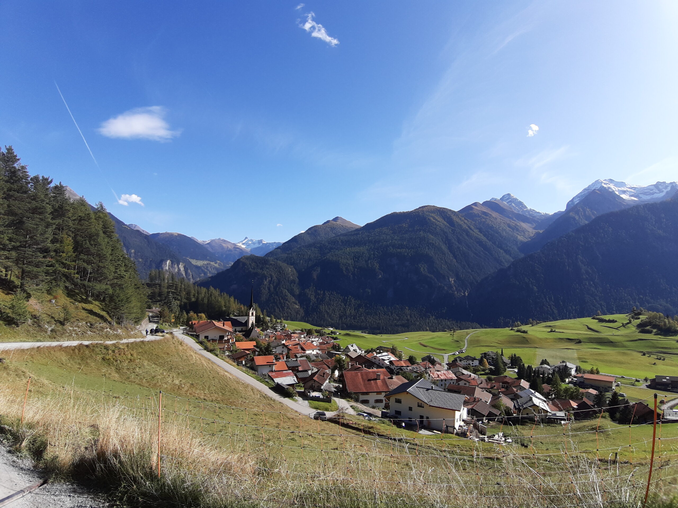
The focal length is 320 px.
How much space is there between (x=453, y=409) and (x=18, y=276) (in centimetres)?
4447

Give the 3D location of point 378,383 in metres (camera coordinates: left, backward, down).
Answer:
(-5.26, -42.31, 17.15)

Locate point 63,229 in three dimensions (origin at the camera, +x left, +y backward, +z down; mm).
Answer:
(32407, -37688, -2850)

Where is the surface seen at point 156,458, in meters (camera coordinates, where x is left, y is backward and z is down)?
(2.94, -5.14, 3.28)

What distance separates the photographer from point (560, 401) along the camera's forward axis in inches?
1908

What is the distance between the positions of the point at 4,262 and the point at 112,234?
79.1 ft

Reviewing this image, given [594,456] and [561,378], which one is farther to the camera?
[561,378]

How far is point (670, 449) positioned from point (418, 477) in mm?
6509

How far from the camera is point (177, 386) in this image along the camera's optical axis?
2400cm

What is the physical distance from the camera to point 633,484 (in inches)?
176

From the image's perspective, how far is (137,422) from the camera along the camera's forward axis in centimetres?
681

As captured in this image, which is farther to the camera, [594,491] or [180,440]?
[180,440]

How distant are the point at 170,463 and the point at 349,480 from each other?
114 inches

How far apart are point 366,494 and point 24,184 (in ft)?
140

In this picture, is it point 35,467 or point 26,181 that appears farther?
point 26,181

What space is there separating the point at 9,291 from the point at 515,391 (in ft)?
206

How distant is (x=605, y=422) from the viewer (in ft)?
120

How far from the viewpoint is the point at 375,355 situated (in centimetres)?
7712

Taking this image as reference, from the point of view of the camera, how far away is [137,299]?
45.9 meters

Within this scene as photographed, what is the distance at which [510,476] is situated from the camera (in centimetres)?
495

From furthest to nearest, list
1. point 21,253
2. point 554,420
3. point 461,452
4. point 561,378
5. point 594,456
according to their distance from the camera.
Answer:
point 561,378 > point 554,420 > point 21,253 > point 461,452 > point 594,456

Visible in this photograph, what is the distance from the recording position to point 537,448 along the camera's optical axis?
60.5ft

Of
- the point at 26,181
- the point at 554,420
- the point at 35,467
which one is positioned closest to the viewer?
the point at 35,467
